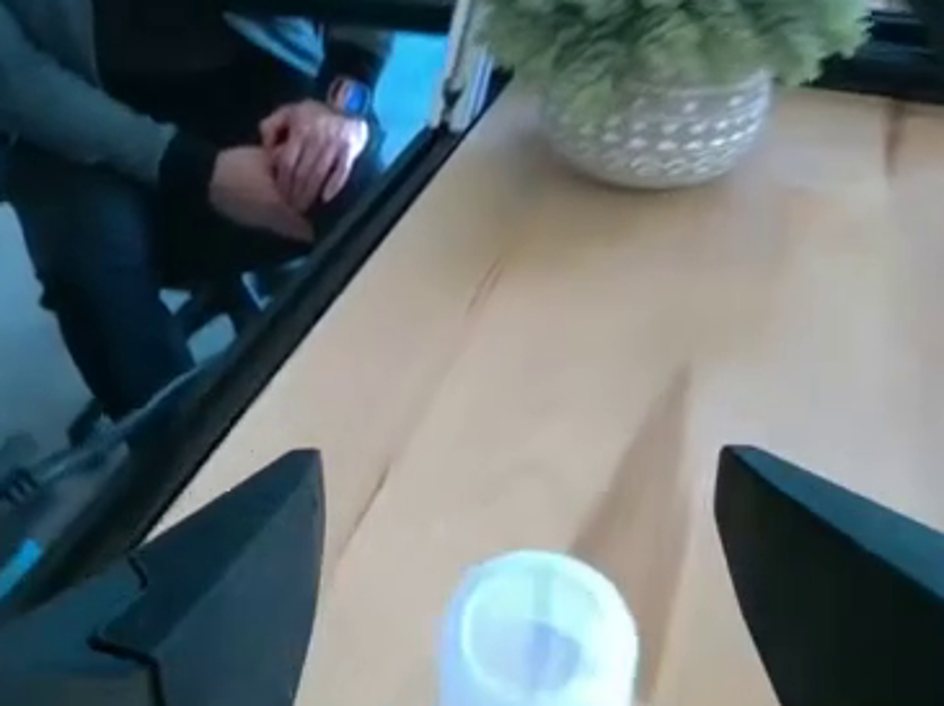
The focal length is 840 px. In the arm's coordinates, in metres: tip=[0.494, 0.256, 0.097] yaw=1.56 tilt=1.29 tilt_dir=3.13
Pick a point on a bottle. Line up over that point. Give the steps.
Bottle: at (536, 655)
Spot straight below the gripper: (525, 641)
Offset right in the image: about 0.001 m
Offset up in the image: about -0.002 m
Image right, in the arm's axes = (cos(yaw), sin(yaw)) = (cos(1.56), sin(1.56)) = (0.011, 1.000)
Image up, in the arm's axes = (-sin(yaw), cos(yaw)) = (-1.000, 0.011)
Move = offset right * image right + offset up * image up = 0.001 * (0.011, 1.000) + (-0.002) * (-1.000, 0.011) = (0.002, 0.001) m
Target = tip + move = (0.494, 0.256) + (0.002, 0.001) = (0.496, 0.257) m
Length of the move = sqrt(0.002^2 + 0.001^2) = 0.002 m
Lined up before the move (within 0.02 m)? 0.002 < 0.02, so yes
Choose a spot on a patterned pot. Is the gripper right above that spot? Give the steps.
Patterned pot: at (676, 138)
Spot straight below the gripper: (525, 641)
Offset right in the image: about 0.072 m
Offset up in the image: about 0.223 m
Image right, in the arm's axes = (cos(yaw), sin(yaw)) = (cos(1.56), sin(1.56)) = (0.011, 1.000)
Image up, in the arm's axes = (-sin(yaw), cos(yaw)) = (-1.000, 0.011)
Move = offset right * image right + offset up * image up = 0.072 * (0.011, 1.000) + 0.223 * (-1.000, 0.011) = (-0.222, 0.074) m
Target = tip + move = (0.494, 0.256) + (-0.222, 0.074) = (0.272, 0.330) m
Length of the move = sqrt((-0.222)^2 + 0.074^2) = 0.234 m
Lined up (within 0.02 m)? 0.234 >= 0.02, so no
